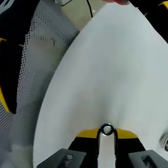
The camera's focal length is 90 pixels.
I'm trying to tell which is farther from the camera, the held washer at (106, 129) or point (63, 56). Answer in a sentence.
Seen from the camera, of the held washer at (106, 129) and point (63, 56) the further one is point (63, 56).
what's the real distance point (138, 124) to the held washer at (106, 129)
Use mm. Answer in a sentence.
The actual distance between point (138, 124) and the held washer at (106, 129) is close to 48 millimeters.
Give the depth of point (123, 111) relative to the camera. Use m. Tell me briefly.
The depth of point (123, 111) is 0.116 meters.
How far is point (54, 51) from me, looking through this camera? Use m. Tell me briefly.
Point (54, 51) sits 0.153 meters from the camera.
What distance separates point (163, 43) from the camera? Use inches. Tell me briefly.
Point (163, 43) sits 4.8 inches from the camera.
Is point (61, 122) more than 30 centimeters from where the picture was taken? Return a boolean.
false
